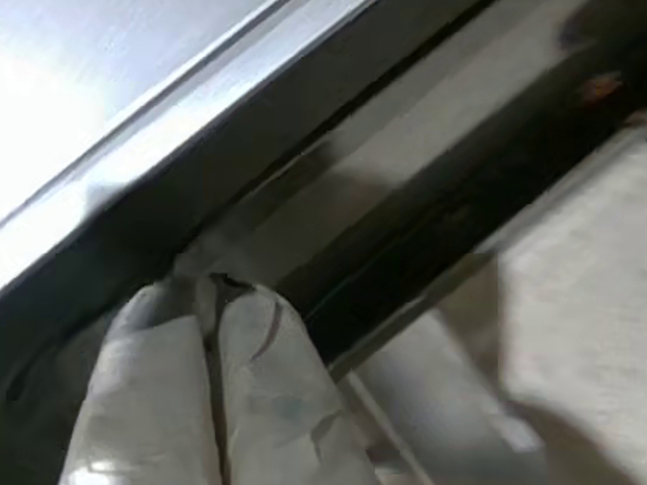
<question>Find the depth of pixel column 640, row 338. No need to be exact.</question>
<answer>~37 cm.</answer>
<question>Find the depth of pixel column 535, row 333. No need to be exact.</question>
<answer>~37 cm.</answer>
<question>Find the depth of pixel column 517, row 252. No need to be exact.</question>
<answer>~38 cm.</answer>
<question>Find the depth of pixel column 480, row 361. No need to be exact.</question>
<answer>~37 cm.</answer>
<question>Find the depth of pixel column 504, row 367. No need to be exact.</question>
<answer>~36 cm.</answer>
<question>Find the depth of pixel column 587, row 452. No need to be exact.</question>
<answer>~36 cm.</answer>
